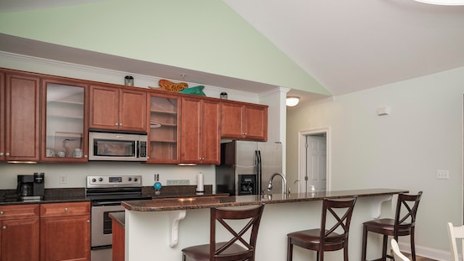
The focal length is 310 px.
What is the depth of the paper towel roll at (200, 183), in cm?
506.6
